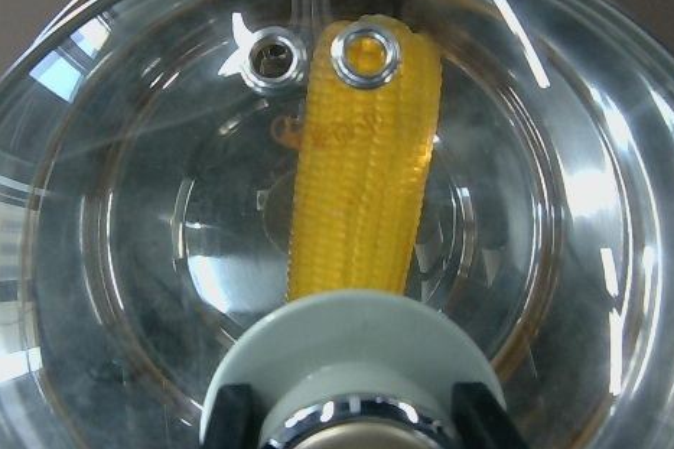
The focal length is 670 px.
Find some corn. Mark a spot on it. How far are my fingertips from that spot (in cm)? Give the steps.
Where the fingertips would meet: pixel (352, 419), depth ~ 16.0 cm
Corn: pixel (367, 137), depth ~ 23.9 cm
Forward = object depth - fingertip depth = 23.9 - 16.0 = 7.9 cm
Right of the fingertips ~ 1.1 cm
Down from the fingertips ~ -7.1 cm
Straight-line distance = sqrt(forward**2 + right**2 + down**2) = sqrt(7.9**2 + 1.1**2 + (-7.1)**2) = 10.7 cm
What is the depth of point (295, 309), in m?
0.150
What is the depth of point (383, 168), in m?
0.241
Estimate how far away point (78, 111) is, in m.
0.219
